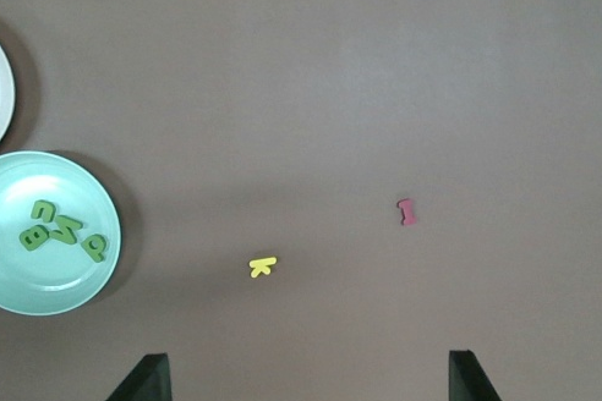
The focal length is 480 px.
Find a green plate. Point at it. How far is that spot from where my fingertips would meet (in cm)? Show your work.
Where the fingertips would meet: at (310, 358), depth ~ 16.4 cm
Green plate: at (33, 221), depth ~ 57.5 cm
Ahead = object depth - fingertip depth = 57.5 - 16.4 = 41.1 cm
Right of the fingertips ~ -36.6 cm
Down from the fingertips ~ -1.6 cm
Straight-line distance = sqrt(ahead**2 + right**2 + down**2) = sqrt(41.1**2 + (-36.6)**2 + (-1.6)**2) = 55.1 cm
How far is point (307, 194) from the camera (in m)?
0.596
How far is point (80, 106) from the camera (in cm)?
56.7
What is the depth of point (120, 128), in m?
0.573
